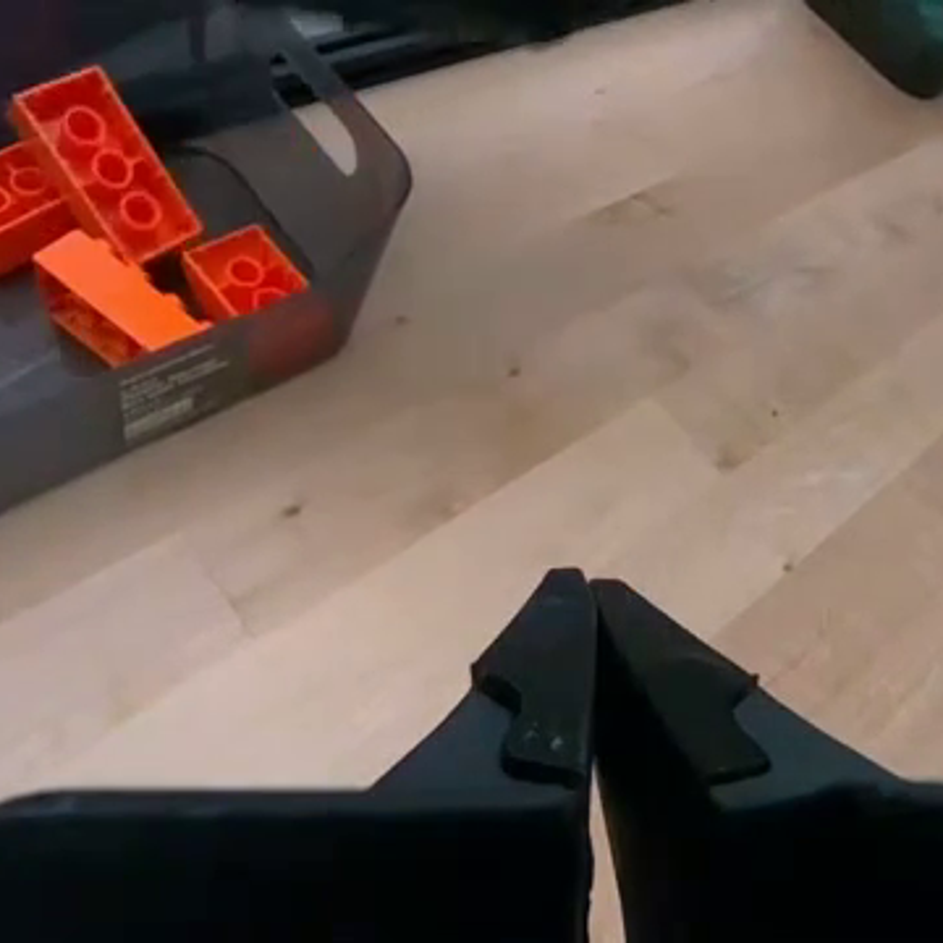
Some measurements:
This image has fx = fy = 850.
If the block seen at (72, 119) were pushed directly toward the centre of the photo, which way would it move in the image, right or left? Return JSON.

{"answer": "right"}

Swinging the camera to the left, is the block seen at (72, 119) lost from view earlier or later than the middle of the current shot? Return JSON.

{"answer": "later"}

